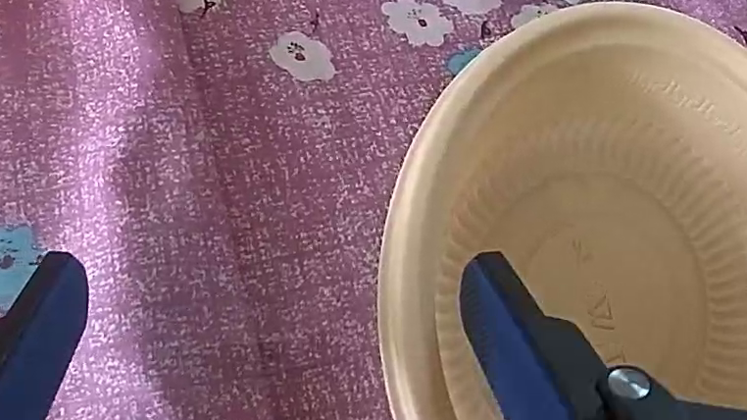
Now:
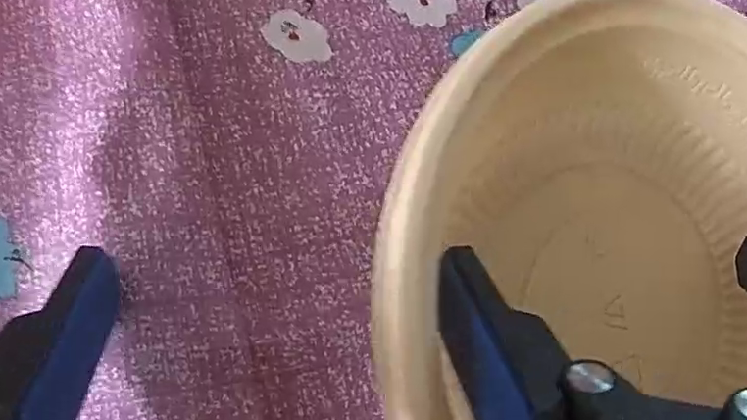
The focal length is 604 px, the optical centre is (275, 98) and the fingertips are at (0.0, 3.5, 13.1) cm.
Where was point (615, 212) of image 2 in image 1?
[604, 219]
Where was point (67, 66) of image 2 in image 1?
[88, 84]
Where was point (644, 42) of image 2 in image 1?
[631, 59]
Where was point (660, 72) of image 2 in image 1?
[646, 86]
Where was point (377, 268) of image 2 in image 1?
[379, 272]
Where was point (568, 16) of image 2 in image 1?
[558, 35]
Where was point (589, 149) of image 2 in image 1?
[579, 159]
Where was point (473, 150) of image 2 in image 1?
[469, 161]
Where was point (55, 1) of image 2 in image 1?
[76, 23]
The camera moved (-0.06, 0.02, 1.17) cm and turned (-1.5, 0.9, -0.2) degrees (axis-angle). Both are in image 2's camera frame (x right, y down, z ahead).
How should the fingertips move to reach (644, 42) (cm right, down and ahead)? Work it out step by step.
In image 1: (631, 59)
Lens distortion: too large to triangulate
Depth: about 12.9 cm
Right of the camera: about 9.2 cm
Down from the camera: about -1.4 cm
Offset = (right, down, depth) - fingertips = (9.2, -1.4, 12.9) - (0.0, 3.5, 13.1) = (9.2, -4.9, -0.2) cm
If I closed now, would that point be between the fingertips? no
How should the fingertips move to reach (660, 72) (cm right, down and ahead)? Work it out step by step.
In image 1: (646, 86)
Lens distortion: too large to triangulate
Depth: about 13.5 cm
Right of the camera: about 10.1 cm
Down from the camera: about -0.7 cm
Offset = (right, down, depth) - fingertips = (10.1, -0.7, 13.5) - (0.0, 3.5, 13.1) = (10.1, -4.2, 0.4) cm
If I closed now, would that point be between the fingertips? no
